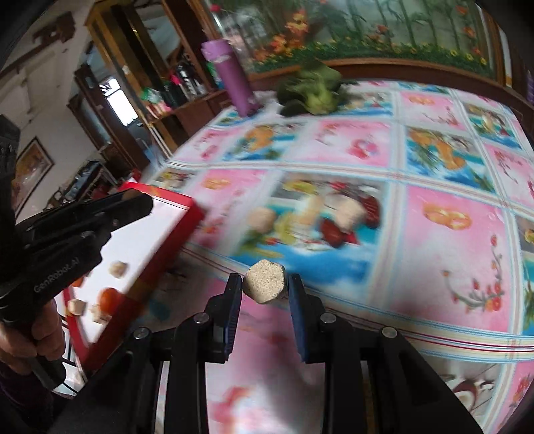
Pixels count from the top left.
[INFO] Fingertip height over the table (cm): 2.9
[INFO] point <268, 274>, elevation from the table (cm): 4.1
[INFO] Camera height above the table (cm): 14.4
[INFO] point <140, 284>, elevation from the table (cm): 1.7
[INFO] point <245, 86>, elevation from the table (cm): 7.1
